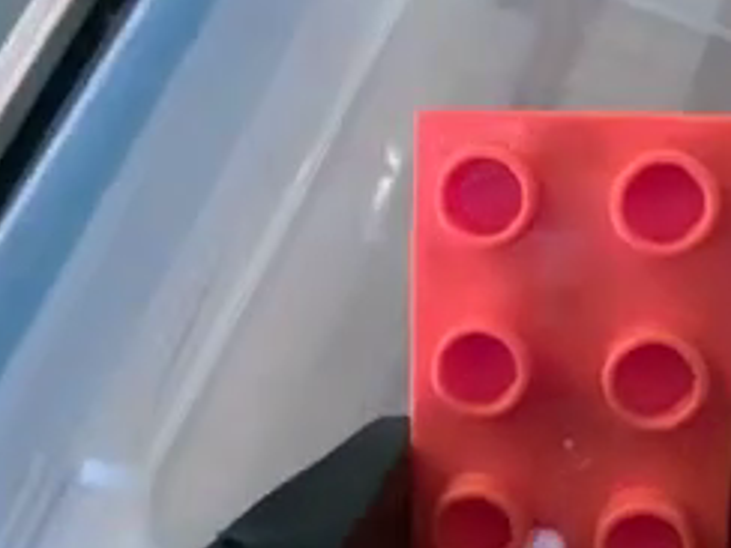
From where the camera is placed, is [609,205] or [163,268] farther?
[163,268]

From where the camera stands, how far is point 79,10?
253 millimetres

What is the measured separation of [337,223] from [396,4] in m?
0.059

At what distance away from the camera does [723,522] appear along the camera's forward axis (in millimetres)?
89

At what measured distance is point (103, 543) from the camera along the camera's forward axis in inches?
8.62

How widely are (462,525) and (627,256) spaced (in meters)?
0.031

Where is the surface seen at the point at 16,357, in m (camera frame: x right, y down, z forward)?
(-0.078, 0.019, 0.233)

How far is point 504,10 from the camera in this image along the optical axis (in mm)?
241

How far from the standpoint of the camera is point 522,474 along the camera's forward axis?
92mm

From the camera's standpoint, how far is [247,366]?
224mm

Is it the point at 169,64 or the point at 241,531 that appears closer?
the point at 241,531

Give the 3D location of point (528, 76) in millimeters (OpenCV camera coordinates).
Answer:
(40, -48, 234)

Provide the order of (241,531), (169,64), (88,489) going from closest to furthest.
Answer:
(241,531) < (88,489) < (169,64)

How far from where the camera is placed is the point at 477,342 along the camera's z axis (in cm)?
9.2

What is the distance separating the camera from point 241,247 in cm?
23.4

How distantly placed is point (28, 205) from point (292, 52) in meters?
0.072

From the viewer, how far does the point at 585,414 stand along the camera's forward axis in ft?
0.295

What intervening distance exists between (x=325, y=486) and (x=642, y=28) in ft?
0.595

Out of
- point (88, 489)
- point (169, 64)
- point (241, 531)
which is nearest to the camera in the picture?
point (241, 531)

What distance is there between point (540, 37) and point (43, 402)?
0.476 feet

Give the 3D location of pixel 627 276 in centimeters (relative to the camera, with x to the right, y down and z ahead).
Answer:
(2.4, 0.0, 8.7)

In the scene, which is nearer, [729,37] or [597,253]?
[597,253]
